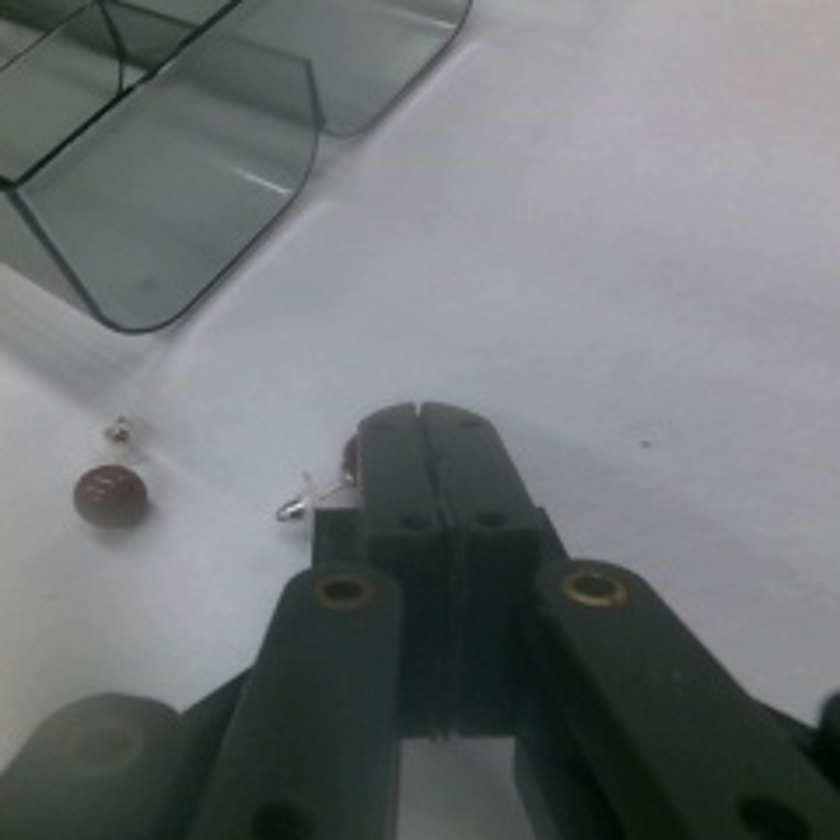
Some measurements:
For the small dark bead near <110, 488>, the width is 0.011m.
